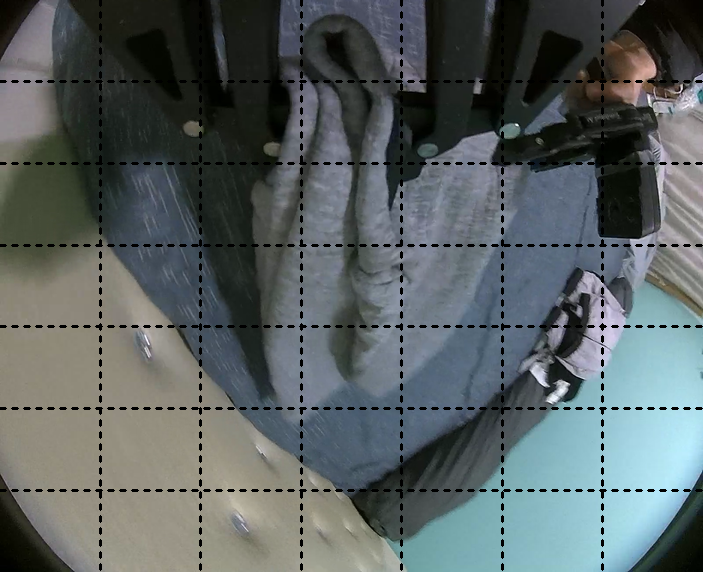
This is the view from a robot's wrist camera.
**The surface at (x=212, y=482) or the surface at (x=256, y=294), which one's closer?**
surface at (x=212, y=482)

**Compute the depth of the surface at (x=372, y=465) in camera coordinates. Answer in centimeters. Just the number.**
52.4

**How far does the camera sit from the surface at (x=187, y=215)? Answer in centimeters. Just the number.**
13.7

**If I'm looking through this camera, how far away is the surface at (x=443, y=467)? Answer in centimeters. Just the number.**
59.1

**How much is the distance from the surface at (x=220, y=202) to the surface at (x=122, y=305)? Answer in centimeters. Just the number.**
8.8

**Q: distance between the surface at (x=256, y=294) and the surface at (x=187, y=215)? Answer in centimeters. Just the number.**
7.6

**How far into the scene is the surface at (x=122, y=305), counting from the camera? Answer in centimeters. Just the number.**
11.4

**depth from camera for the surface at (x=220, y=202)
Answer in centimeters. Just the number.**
14.6

